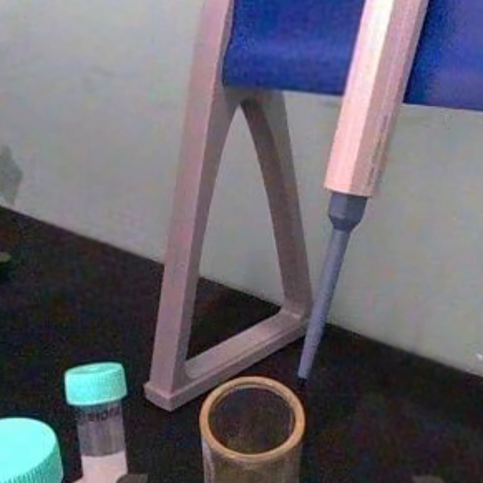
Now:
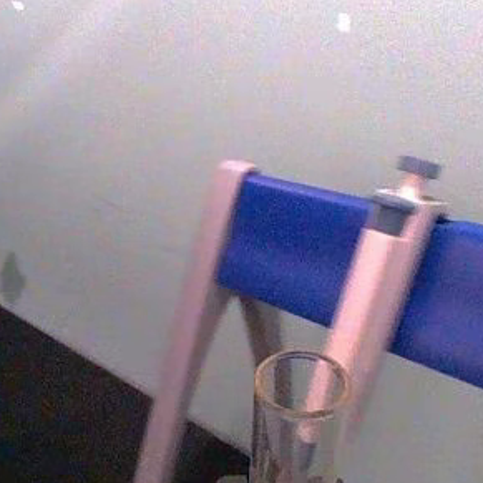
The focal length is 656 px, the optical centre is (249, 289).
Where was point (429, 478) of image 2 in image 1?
[448, 284]
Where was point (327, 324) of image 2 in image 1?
[340, 92]
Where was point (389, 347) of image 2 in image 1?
[403, 98]
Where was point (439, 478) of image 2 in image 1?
[458, 281]
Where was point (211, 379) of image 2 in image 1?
[221, 232]
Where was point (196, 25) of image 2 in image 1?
out of view
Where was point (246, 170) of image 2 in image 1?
out of view
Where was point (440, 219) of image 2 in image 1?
out of view
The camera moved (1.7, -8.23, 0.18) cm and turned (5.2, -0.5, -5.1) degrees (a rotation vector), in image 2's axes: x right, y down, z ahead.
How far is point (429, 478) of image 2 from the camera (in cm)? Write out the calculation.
Same point in image 1: (448, 284)
Lens distortion: small
With the camera's turn undone = (448, 284) rotated by (-5.2, 0.5, 5.1) degrees = (452, 362)
Parallax in y = 362 - 478 = -116 px
Pixels from centre = 362 - 289 = 73 px
Depth = (focal length * move down - pixels from centre * move ahead) / parallax = (656 * (-8.23) - 73 * 0.18) / (-116) = (-5398.88 - 13.14) / (-116) = -5412.02 / (-116) = 46.7 cm
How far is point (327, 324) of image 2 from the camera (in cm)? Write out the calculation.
Same point in image 1: (340, 92)
Lens distortion: small
With the camera's turn undone = (340, 92) rotated by (-5.2, 0.5, 5.1) degrees = (358, 164)
Parallax in y = 164 - 324 = -160 px
Pixels from centre = 164 - 289 = -125 px
Depth = (focal length * move down - pixels from centre * move ahead) / parallax = (656 * (-8.23) - (-125) * 0.18) / (-160) = (-5398.88 - (-22.5)) / (-160) = -5376.38 / (-160) = 33.6 cm
